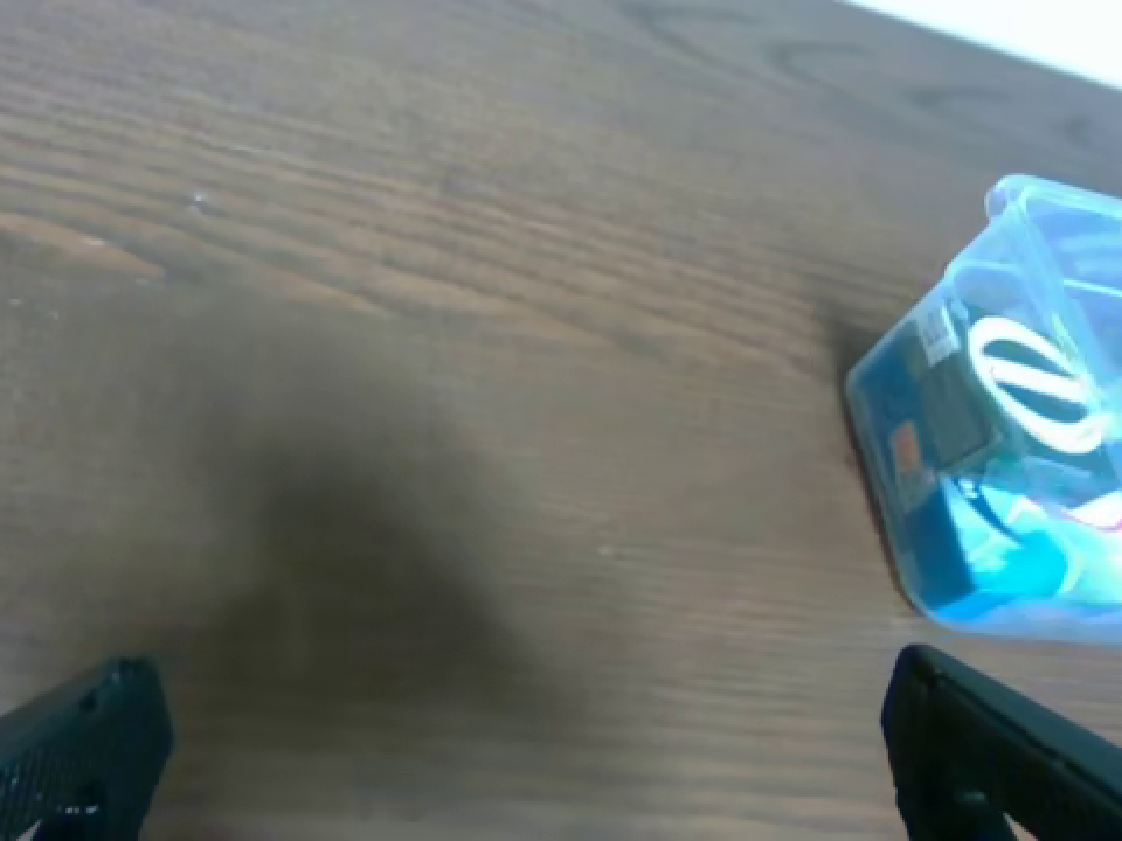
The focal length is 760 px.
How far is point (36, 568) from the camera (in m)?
0.190
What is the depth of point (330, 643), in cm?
20.2
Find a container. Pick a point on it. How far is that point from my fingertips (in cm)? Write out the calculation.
Where the fingertips would meet: pixel (500, 690), depth ≈ 9.5 cm
Container: pixel (1050, 393), depth ≈ 26.1 cm
Forward = object depth - fingertip depth = 26.1 - 9.5 = 16.6 cm
Right of the fingertips ≈ 18.9 cm
Down from the fingertips ≈ -4.3 cm
Total distance = √(forward² + right² + down²) = √(16.6² + 18.9² + (-4.3)²) = 25.5 cm
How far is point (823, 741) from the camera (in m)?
0.228
